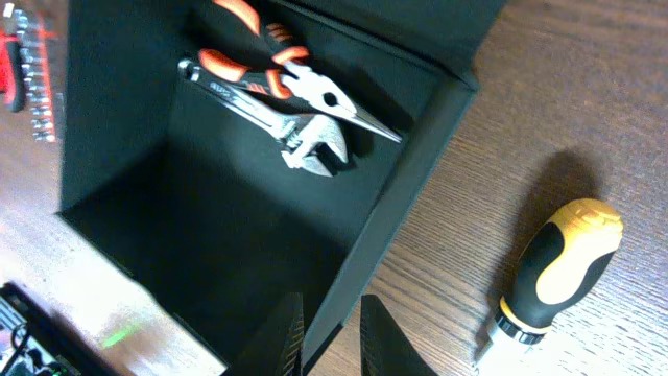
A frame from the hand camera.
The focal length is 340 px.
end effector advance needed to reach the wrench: 12.9 centimetres
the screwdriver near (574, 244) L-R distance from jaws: 10.2 centimetres right
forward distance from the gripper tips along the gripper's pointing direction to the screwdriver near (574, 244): 4.7 centimetres
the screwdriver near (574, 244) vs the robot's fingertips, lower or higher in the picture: Higher
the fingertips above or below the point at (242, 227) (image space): Below
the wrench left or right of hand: Left
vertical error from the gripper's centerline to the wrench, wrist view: 1.6 centimetres up
